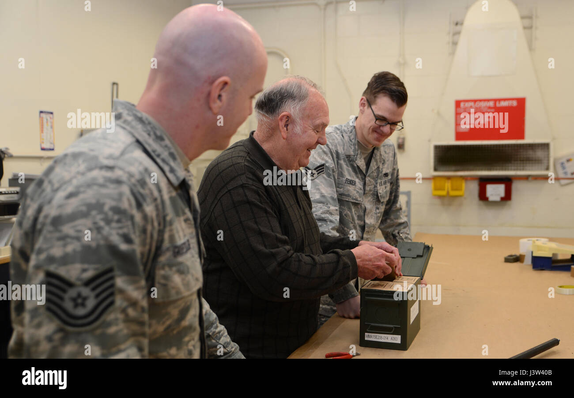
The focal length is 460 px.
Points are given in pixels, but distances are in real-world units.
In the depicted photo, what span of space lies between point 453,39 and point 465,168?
1.13 metres

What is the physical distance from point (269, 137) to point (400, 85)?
3.18 feet

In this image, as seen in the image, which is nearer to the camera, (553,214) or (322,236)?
(322,236)

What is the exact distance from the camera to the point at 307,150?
5.08 ft

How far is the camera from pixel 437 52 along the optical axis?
13.4 ft

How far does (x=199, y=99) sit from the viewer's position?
2.52 feet

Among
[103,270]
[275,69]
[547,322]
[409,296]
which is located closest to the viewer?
[103,270]

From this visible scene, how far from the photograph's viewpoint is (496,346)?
1371 mm

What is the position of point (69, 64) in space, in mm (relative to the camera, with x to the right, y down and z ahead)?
(-1526, -942, 3250)

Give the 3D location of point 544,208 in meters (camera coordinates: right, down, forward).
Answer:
(2.19, 0.08, 3.95)

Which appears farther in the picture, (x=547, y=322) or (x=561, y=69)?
(x=561, y=69)

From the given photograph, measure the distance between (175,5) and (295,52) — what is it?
125cm

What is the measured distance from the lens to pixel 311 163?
2.00 m

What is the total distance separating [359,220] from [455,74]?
243cm

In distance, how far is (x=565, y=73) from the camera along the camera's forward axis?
3854 mm

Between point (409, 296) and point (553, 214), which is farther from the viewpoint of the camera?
point (553, 214)

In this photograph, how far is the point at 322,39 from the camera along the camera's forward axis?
171 inches

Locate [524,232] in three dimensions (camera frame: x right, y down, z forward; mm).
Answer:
(2038, 290, 3984)

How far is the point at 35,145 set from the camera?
118 inches

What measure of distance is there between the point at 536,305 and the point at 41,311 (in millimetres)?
1752

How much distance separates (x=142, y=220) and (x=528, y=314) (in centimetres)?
152

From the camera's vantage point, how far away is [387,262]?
146 centimetres

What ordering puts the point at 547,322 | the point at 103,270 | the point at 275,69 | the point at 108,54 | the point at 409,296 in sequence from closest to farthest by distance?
the point at 103,270 < the point at 409,296 < the point at 547,322 < the point at 108,54 < the point at 275,69
